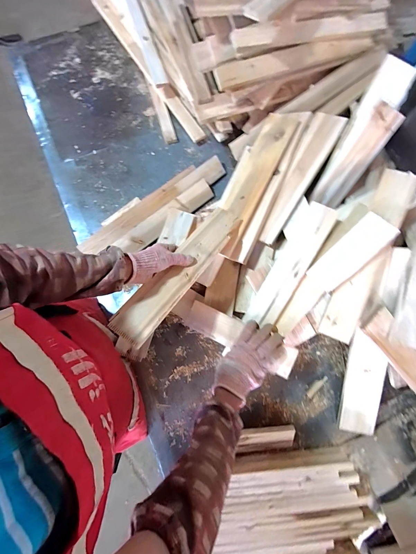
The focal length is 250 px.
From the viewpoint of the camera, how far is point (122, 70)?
2.663 ft

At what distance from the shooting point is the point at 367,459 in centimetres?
61.3

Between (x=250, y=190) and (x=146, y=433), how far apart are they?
650 mm

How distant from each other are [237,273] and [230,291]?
53 mm

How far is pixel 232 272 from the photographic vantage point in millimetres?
677

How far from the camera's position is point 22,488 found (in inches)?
7.20

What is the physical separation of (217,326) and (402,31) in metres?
1.011

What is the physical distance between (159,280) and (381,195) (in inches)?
20.23

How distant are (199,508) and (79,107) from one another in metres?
1.032

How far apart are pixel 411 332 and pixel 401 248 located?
0.182m

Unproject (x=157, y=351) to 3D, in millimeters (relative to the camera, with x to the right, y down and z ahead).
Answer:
(-133, 195, 649)

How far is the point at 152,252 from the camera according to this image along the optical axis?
1.610ft

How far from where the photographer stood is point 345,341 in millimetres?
546

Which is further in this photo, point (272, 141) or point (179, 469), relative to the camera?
point (272, 141)

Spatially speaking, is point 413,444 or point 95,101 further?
point 95,101

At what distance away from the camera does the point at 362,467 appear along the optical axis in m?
0.614

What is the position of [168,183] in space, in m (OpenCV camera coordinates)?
(-0.112, -0.265, 0.701)

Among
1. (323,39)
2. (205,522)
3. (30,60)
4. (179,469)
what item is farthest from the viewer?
(30,60)

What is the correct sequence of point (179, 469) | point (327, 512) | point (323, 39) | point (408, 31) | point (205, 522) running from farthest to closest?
point (408, 31) → point (323, 39) → point (327, 512) → point (179, 469) → point (205, 522)

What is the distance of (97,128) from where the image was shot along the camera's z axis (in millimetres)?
777

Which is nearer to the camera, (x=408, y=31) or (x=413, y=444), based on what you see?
(x=413, y=444)

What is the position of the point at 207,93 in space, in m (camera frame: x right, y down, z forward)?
(-0.002, -0.508, 0.682)

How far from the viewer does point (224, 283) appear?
0.666m
